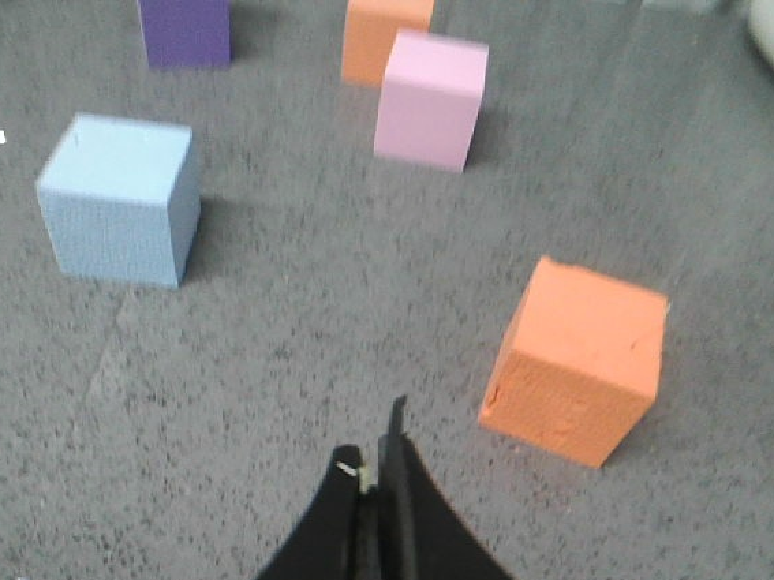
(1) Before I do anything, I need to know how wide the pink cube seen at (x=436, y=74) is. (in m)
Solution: I'd put it at 0.060 meters.
